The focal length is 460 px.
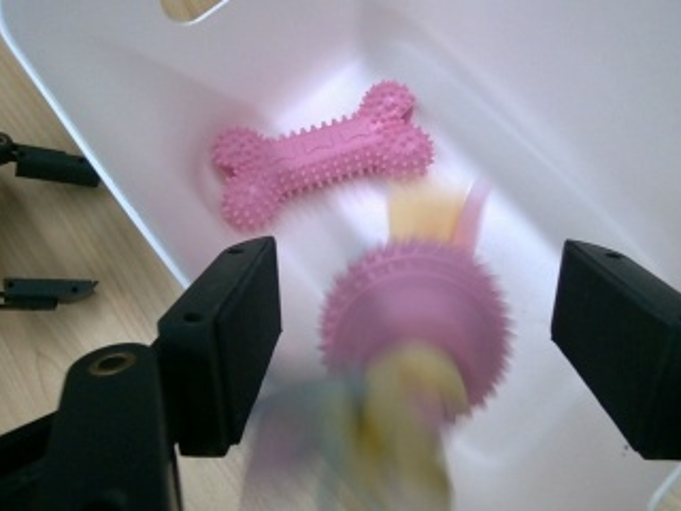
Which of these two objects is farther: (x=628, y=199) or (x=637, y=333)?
(x=628, y=199)

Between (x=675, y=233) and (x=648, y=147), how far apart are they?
1.86 inches

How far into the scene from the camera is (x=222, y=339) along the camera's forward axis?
7.2 centimetres

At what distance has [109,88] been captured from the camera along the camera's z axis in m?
0.185

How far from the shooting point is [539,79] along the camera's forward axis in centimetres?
22.6

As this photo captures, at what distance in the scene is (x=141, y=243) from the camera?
27.9cm

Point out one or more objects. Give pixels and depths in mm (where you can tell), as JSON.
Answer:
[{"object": "bone", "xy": [324, 154], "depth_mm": 244}, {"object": "blurred spiky toy", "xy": [413, 320]}]

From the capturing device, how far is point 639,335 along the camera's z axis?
0.070 metres

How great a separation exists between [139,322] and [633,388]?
253 mm

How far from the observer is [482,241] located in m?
0.250

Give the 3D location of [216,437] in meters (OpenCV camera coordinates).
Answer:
(-0.019, 0.028, 0.073)

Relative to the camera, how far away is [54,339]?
0.271 metres

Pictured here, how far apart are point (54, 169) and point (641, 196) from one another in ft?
1.024

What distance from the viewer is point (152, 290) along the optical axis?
0.271 meters

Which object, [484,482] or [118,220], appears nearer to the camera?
[484,482]

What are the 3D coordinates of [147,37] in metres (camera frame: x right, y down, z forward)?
(-0.079, -0.090, 0.197)

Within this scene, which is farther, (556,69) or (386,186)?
(386,186)

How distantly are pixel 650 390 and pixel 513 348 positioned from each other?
0.176 metres
